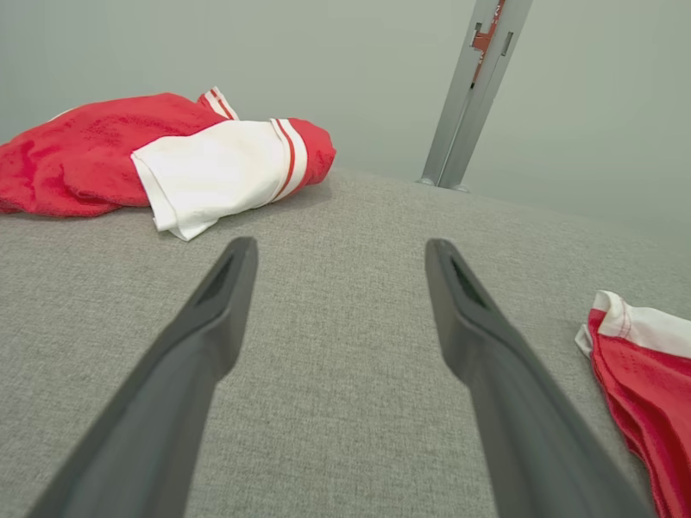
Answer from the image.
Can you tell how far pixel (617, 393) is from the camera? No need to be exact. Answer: It's roughly 24 cm from the lens.
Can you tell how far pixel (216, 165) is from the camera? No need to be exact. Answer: It's roughly 31 cm from the lens.
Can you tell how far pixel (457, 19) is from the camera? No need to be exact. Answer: It's roughly 61 cm from the lens.
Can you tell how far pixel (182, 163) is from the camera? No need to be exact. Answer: It's roughly 30 cm from the lens.
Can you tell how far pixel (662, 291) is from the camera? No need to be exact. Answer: It's roughly 35 cm from the lens.
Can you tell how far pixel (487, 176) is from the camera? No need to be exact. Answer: It's roughly 75 cm from the lens.
